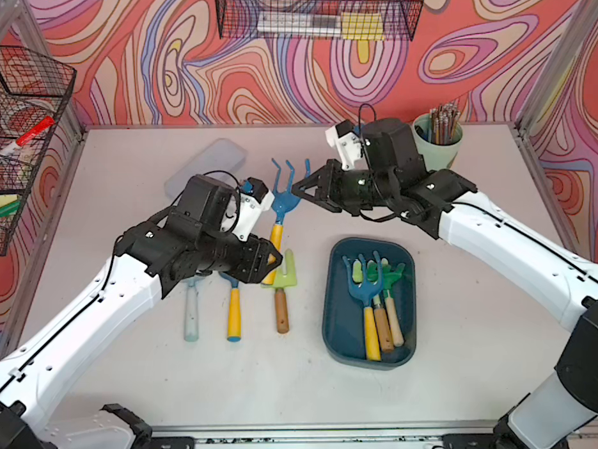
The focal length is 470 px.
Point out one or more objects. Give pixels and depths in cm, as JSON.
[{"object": "teal storage box", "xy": [343, 335], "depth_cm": 87.0}, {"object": "yellow eraser in basket", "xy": [370, 22], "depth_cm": 92.7}, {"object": "pencils in cup", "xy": [444, 118], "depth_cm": 99.5}, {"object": "blue tool yellow handle", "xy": [366, 291], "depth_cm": 92.6}]
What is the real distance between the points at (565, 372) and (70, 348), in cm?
49.9
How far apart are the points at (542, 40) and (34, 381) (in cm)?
116.0
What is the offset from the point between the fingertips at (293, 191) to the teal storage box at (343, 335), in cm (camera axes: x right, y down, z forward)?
9.5, 26.9, 8.1
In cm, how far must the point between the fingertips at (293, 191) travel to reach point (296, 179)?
2.2
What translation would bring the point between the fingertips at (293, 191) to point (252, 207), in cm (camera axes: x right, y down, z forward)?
-6.4, 2.0, -7.9
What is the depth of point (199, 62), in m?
1.125
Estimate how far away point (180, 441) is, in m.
0.763
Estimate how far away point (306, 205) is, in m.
0.762
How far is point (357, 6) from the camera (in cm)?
102.5
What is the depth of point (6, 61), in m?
0.959
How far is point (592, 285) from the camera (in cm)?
46.4
